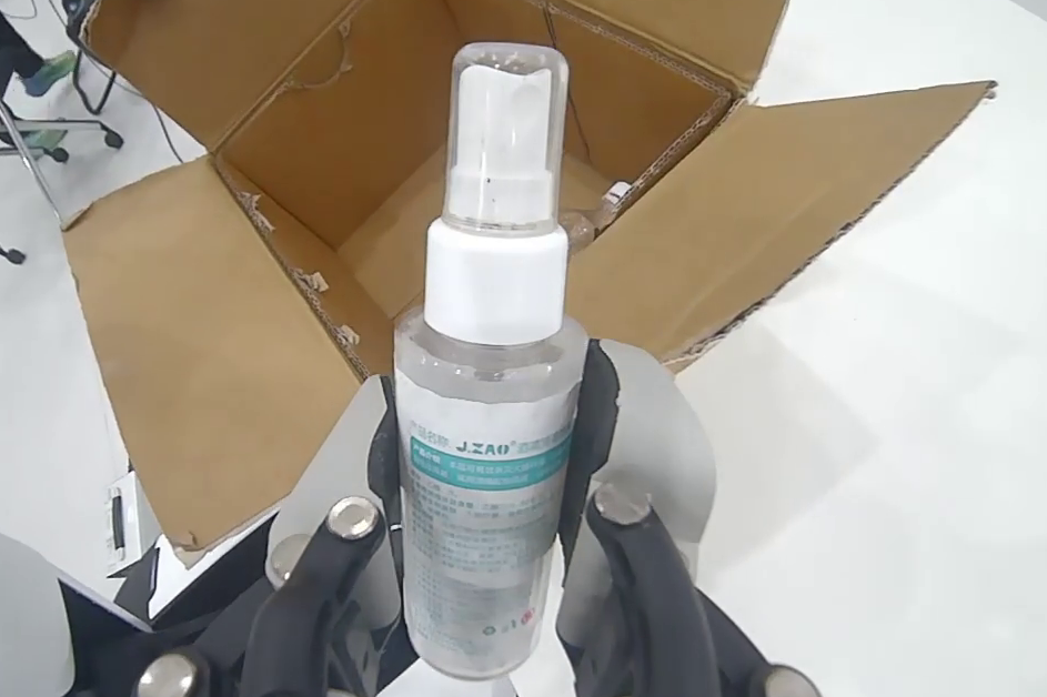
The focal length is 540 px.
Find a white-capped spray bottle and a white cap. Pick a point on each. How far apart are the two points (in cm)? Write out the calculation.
White-capped spray bottle: pixel (490, 359), depth ≈ 9.4 cm
White cap: pixel (494, 285), depth ≈ 9.0 cm
Gap in the image plane ≈ 1.2 cm
Depth gap = 9.4 - 9.0 = 0.4 cm
Straight-line distance = √(gap in the image plane² + depth gap²) = √(1.2² + 0.4²) = 1.3 cm
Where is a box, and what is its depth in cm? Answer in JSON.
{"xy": [242, 285], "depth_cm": 33.0}
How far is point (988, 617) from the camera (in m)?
0.275
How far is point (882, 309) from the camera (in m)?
0.341
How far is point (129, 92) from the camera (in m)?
2.072
